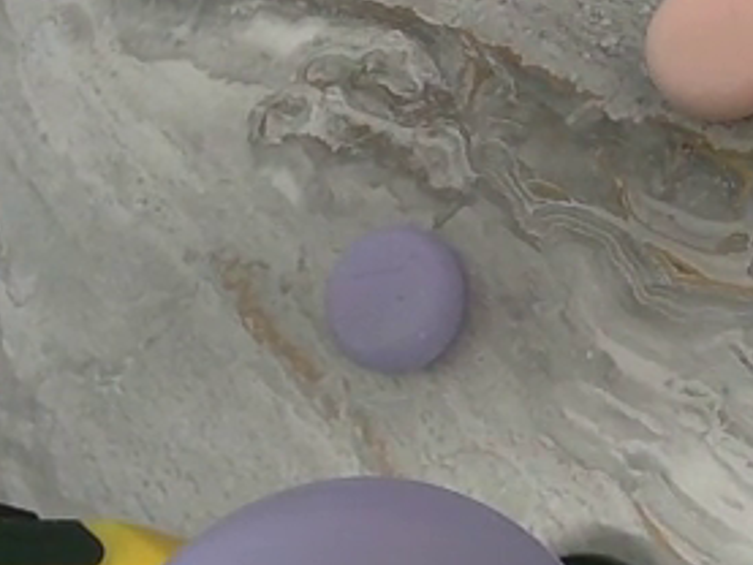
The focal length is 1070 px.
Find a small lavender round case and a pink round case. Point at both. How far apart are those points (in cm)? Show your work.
Small lavender round case: pixel (398, 300), depth ≈ 34.6 cm
Pink round case: pixel (727, 42), depth ≈ 32.4 cm
Offset across the image ≈ 13.0 cm
Depth offset = 34.6 - 32.4 = 2.2 cm
Total distance = √(offset across the image² + depth offset²) = √(13.0² + 2.2²) = 13.2 cm
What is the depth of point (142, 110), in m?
0.441
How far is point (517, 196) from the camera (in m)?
0.361
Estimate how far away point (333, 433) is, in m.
0.366
